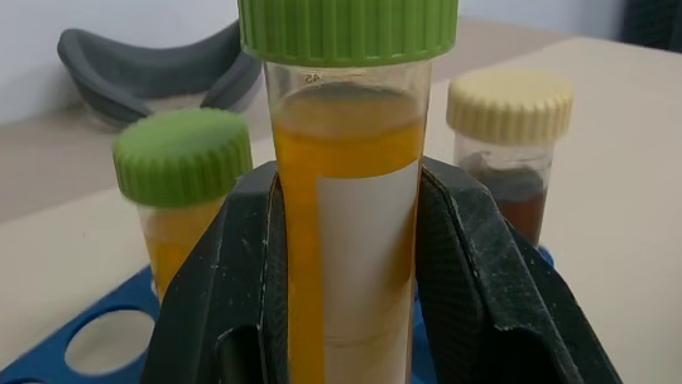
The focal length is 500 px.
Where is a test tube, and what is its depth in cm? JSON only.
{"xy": [507, 114], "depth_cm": 13.4}
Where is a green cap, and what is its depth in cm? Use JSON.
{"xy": [327, 10], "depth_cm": 6.9}
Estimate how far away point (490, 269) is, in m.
0.064
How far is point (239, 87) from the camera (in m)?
0.459
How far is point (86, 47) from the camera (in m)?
0.456
